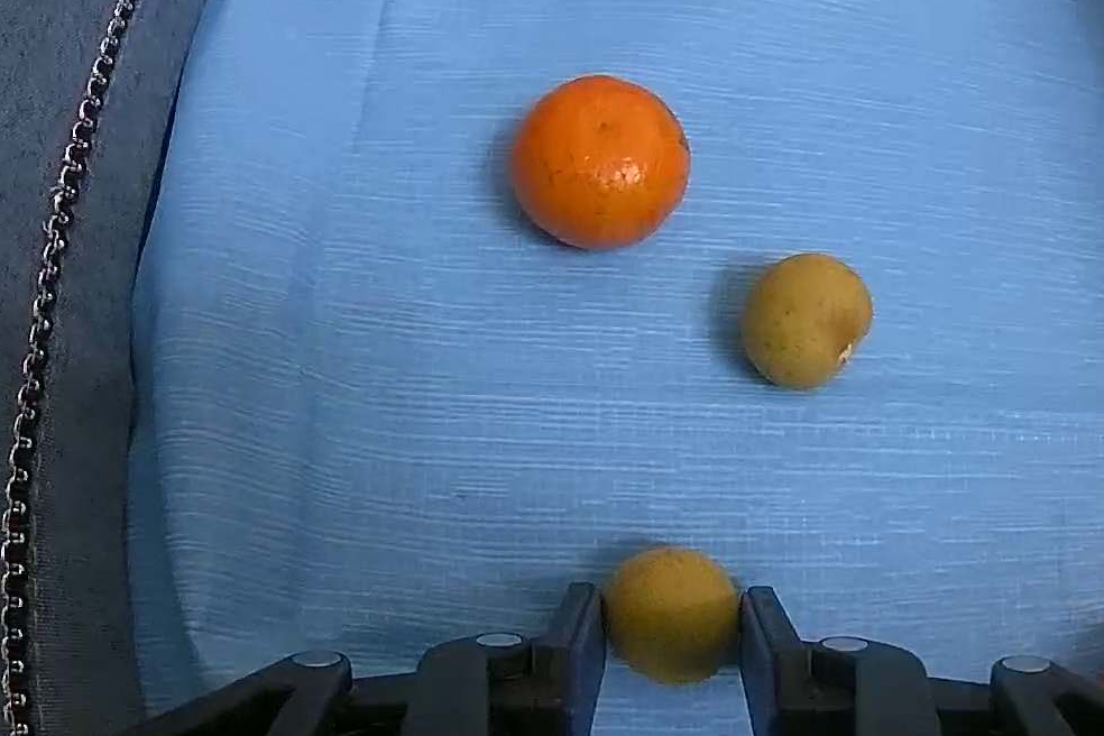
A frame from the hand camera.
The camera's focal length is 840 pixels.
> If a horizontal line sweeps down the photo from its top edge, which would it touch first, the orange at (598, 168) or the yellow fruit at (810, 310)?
The orange.
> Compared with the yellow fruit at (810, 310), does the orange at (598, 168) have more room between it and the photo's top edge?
No.
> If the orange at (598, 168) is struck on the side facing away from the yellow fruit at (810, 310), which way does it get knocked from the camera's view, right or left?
Right.
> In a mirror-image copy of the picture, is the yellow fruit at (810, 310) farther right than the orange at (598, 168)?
No.
